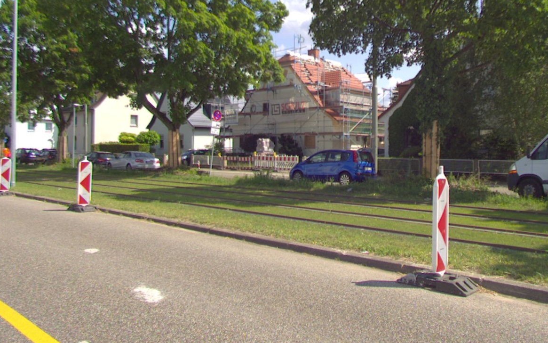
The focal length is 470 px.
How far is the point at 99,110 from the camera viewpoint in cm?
6296

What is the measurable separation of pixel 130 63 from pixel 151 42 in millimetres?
6728

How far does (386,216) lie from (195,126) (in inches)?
1640

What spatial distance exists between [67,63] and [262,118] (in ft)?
53.1

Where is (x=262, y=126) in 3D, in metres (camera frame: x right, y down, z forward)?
(-0.96, -4.01, 42.79)

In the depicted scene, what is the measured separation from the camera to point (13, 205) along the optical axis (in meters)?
13.7

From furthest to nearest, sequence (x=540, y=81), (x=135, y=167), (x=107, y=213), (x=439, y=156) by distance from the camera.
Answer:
1. (x=135, y=167)
2. (x=540, y=81)
3. (x=439, y=156)
4. (x=107, y=213)

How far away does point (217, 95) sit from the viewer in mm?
35293

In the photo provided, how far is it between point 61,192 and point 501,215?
1440cm

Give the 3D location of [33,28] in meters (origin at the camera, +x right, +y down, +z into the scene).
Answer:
(-17.86, -10.43, 36.37)

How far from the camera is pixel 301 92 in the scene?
1540 inches

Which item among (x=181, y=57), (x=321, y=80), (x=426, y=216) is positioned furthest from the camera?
(x=321, y=80)

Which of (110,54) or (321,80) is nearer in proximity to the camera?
(110,54)

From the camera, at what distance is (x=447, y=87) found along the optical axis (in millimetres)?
15752

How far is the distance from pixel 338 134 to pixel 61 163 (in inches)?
896

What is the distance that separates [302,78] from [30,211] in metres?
29.9

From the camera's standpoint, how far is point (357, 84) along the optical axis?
4085 centimetres

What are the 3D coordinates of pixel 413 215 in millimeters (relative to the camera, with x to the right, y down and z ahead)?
(3270, 1006, 10836)

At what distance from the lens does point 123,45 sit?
2450cm

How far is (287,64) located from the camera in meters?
39.1

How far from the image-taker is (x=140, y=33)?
2839 centimetres

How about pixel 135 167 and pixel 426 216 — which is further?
pixel 135 167

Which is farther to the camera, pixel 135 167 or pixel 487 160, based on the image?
pixel 135 167
